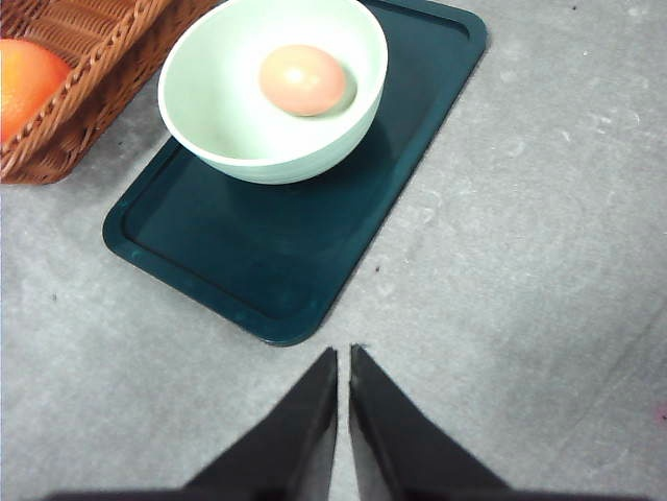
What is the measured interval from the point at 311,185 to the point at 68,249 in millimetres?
168

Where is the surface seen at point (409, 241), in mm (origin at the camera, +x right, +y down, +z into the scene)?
(40, -5, 282)

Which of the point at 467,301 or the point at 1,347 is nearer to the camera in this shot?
the point at 467,301

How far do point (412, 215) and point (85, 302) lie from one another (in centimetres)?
21.0

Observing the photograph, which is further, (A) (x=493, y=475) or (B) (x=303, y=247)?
(B) (x=303, y=247)

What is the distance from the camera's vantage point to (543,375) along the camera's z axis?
0.241 m

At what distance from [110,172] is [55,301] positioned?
96 millimetres

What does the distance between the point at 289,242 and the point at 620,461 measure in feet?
0.672

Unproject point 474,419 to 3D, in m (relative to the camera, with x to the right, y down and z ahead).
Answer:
(0.066, 0.085, 0.238)

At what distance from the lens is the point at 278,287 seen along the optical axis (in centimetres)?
27.7

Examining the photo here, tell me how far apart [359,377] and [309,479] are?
0.033m

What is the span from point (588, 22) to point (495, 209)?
0.163m

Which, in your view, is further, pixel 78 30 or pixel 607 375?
pixel 78 30

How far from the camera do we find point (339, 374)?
0.108 meters

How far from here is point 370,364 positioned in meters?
0.113

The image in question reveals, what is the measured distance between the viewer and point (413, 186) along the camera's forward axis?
0.973ft

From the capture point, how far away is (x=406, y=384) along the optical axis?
249 mm

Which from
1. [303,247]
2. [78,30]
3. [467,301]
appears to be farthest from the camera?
[78,30]

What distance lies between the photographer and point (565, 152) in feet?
0.953

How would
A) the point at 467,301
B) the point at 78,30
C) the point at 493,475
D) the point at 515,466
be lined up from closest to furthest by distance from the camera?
1. the point at 493,475
2. the point at 515,466
3. the point at 467,301
4. the point at 78,30

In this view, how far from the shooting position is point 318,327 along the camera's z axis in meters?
0.267

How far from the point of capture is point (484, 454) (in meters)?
0.231

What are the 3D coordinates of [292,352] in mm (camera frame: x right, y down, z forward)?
(-28, 58, 264)
